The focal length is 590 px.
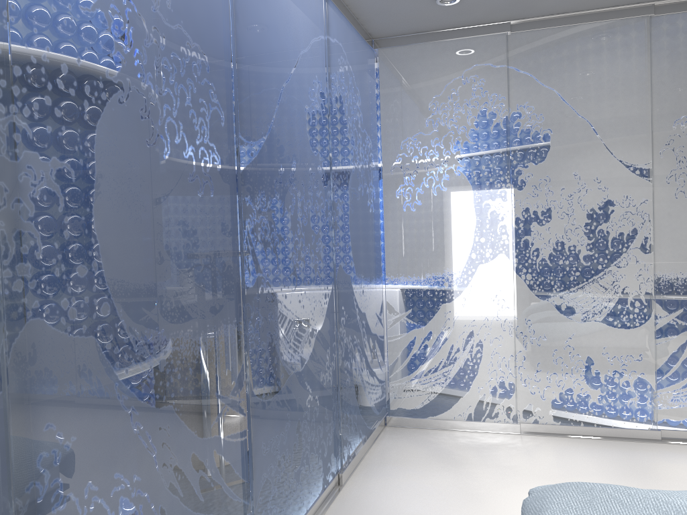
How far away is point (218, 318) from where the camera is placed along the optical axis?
82.5 inches

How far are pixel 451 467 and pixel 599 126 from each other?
2.32 metres

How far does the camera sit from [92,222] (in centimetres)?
150

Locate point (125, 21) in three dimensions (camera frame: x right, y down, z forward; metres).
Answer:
(-0.60, -0.65, 1.64)

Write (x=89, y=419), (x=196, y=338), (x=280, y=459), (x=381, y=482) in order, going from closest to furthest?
(x=89, y=419) → (x=196, y=338) → (x=280, y=459) → (x=381, y=482)

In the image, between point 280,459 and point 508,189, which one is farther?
point 508,189

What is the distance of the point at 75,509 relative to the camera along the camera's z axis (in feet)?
4.65

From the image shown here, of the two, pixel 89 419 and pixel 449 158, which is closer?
pixel 89 419

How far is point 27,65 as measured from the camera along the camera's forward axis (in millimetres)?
1309

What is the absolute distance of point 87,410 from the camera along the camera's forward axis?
146 cm

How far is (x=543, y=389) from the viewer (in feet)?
13.0

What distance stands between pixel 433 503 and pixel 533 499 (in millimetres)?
1114

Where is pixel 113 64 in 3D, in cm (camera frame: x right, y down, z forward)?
(-61, -52, 159)

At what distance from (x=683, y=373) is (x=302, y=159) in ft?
9.11

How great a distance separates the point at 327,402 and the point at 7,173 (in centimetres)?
219

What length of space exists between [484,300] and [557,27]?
1.83 metres

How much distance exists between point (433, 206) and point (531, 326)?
3.41 feet

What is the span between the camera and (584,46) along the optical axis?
12.5 ft

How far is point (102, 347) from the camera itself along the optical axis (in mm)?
1522

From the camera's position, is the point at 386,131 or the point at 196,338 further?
the point at 386,131

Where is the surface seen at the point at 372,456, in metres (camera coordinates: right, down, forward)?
(0.18, 1.24, 3.71)

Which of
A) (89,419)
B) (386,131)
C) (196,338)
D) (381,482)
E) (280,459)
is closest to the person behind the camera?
(89,419)

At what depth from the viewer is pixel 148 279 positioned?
1713 millimetres
